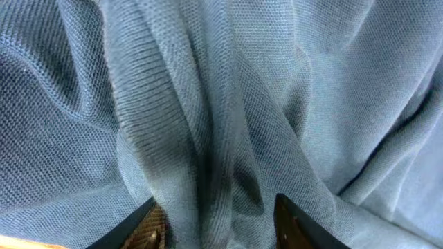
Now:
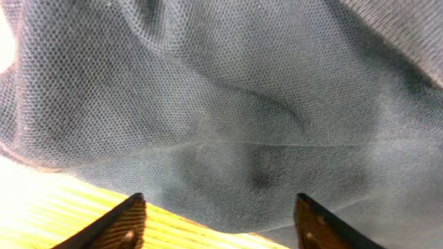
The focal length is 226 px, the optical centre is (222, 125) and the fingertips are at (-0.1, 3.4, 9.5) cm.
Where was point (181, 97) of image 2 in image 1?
[99, 145]
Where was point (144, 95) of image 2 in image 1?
[61, 145]
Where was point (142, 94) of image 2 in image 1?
[59, 144]
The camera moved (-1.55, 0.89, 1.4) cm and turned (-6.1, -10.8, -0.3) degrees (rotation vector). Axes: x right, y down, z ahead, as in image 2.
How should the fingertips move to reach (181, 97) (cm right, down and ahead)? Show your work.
In image 1: (99, 145)
Lens distortion: small
Without the rotation = (99, 145) rotated by (6.1, 10.8, 0.3) degrees = (150, 120)
Parallax in x = 150 - 181 = -31 px
Pixels from centre = 150 - 222 = -72 px
Depth = (focal length × move right - pixels from centre × move ahead) / parallax = (226 × (-1.55) - (-72) × 1.4) / (-31) = (-350.3 - (-100.8)) / (-31) = -249.5 / (-31) = 8.0 cm
Right of the camera = (x - centre x) × depth / focal length = (181 - 222) × 8.0 / 226 = -1.5 cm
Down from the camera = (y - centre y) × depth / focal length = (97 - 125) × 8.0 / 226 = -1.0 cm
Offset = (right, down, depth) - fingertips = (-1.5, -1.0, 8.0) - (-0.1, 3.4, 9.5) = (-1.4, -4.4, -1.5) cm
If I closed now, would that point be between the fingertips? no
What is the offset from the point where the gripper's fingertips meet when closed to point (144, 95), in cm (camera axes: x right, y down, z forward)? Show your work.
In image 1: (61, 145)
Lens distortion: small
Without the rotation = (61, 145) rotated by (6.1, 10.8, 0.3) degrees = (119, 119)
Parallax in x = 119 - 144 = -25 px
Pixels from centre = 119 - 222 = -103 px
Depth = (focal length × move right - pixels from centre × move ahead) / parallax = (226 × (-1.55) - (-103) × 1.4) / (-25) = (-350.3 - (-144.2)) / (-25) = -206.1 / (-25) = 8.2 cm
Right of the camera = (x - centre x) × depth / focal length = (144 - 222) × 8.2 / 226 = -2.8 cm
Down from the camera = (y - centre y) × depth / focal length = (95 - 125) × 8.2 / 226 = -1.1 cm
Offset = (right, down, depth) - fingertips = (-2.8, -1.1, 8.2) - (-0.1, 3.4, 9.5) = (-2.7, -4.5, -1.3) cm
If I closed now, would that point be between the fingertips? no
